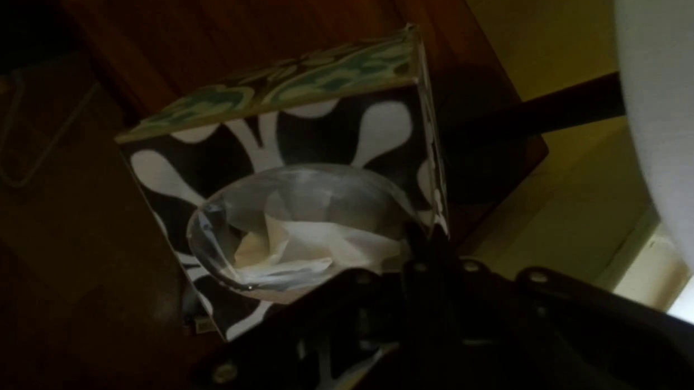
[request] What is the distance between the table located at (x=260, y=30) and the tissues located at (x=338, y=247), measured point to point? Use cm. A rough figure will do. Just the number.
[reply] 31
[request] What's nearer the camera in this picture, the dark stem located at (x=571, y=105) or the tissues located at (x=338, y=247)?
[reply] tissues
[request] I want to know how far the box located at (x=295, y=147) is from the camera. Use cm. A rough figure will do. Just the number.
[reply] 15
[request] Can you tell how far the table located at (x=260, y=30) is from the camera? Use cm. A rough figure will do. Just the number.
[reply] 40
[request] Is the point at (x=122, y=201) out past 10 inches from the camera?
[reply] yes
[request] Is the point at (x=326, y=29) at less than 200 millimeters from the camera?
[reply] no
